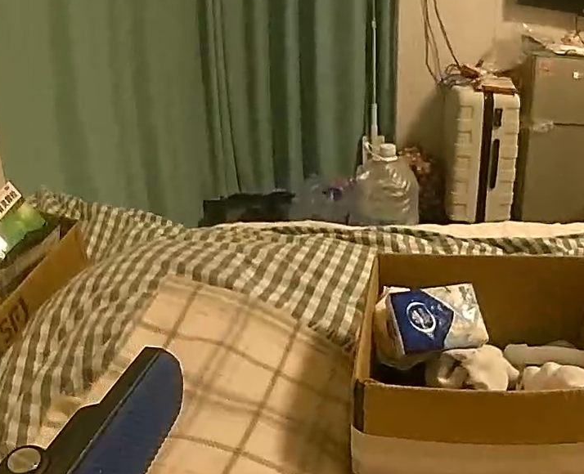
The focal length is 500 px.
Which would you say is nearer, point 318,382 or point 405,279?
point 318,382

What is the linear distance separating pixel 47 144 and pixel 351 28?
1.590m

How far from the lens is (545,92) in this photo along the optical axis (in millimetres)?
1801

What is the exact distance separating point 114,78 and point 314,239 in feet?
3.520

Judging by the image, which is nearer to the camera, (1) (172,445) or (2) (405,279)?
(1) (172,445)

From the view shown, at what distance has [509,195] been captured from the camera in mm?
1975

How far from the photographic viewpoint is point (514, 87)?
1.808 metres

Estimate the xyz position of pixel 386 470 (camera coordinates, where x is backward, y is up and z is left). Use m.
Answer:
(-0.305, -0.156, -0.057)

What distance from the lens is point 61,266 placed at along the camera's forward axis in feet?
1.912

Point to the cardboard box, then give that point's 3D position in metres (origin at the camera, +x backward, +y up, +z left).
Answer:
[482,422], at (-0.273, -0.114, -0.110)

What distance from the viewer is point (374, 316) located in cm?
38.7

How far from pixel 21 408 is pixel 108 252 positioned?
333 millimetres

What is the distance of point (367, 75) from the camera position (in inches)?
90.79

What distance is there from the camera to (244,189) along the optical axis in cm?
254.7

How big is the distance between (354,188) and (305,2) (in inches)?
39.30

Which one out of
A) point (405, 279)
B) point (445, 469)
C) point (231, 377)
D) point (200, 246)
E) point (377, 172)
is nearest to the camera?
point (445, 469)

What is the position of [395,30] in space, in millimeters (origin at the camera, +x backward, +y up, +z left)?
(-2143, 949, -451)

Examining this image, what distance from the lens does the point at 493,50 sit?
6.877ft
